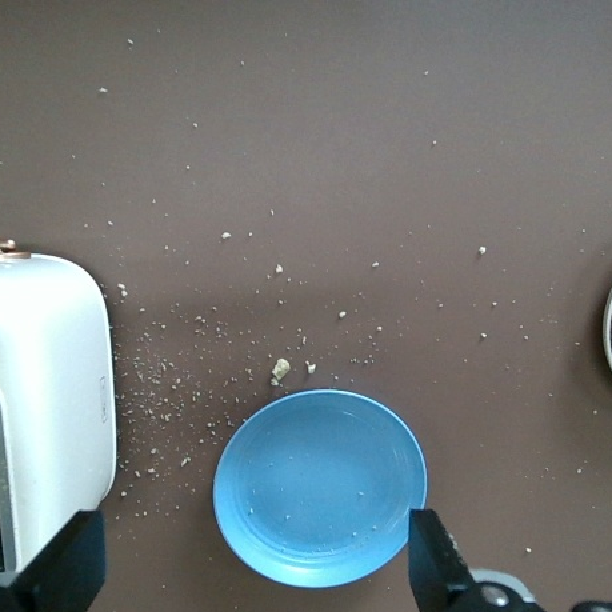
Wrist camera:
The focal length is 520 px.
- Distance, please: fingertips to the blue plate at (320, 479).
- 34.0 cm.
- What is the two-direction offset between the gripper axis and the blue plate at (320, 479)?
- 3.8 cm right / 11.2 cm down.
